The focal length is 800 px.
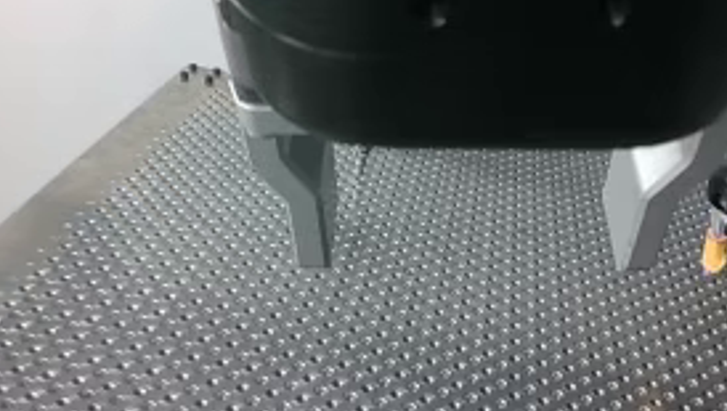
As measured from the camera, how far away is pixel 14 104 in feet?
5.384

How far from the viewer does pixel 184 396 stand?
52.6 cm

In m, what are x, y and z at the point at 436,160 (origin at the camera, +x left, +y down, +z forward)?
(-0.079, -0.049, 0.866)

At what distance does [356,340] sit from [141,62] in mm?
1108

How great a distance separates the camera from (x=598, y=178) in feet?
2.838

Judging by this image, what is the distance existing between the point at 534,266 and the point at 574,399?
0.543 feet

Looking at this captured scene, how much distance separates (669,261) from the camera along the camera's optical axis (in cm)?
72.8

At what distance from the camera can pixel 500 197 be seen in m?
0.803

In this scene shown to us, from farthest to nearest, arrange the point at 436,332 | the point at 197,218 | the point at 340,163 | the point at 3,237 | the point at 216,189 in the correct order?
the point at 340,163 → the point at 216,189 → the point at 197,218 → the point at 3,237 → the point at 436,332

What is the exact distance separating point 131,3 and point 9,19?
245mm

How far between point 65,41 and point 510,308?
3.944 ft

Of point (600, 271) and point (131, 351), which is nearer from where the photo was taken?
point (131, 351)

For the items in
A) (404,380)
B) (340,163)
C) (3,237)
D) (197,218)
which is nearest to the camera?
(404,380)

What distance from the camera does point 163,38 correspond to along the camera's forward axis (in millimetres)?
1521

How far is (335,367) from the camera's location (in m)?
0.562

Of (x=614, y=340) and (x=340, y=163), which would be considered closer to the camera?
(x=614, y=340)

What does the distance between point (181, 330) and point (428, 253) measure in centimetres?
22.5

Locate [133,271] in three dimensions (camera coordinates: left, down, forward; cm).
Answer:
(17.7, 5.1, 63.9)

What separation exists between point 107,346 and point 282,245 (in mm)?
177

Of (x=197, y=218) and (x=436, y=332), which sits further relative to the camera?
(x=197, y=218)

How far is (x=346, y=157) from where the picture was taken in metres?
0.849

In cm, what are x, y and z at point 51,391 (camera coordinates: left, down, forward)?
(19.5, 11.7, 52.3)

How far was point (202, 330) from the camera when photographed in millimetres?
584
